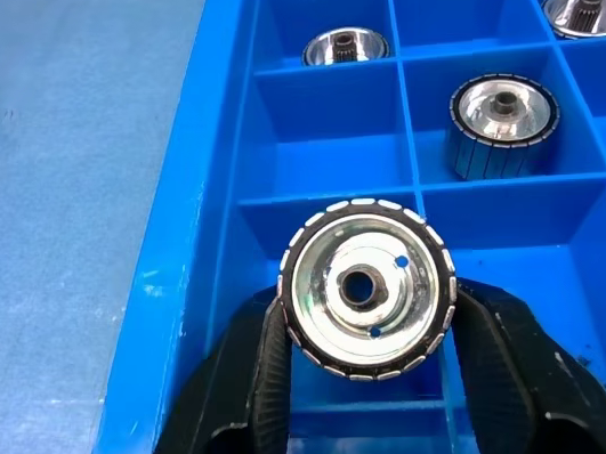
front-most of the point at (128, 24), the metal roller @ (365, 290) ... The metal roller @ (365, 290).
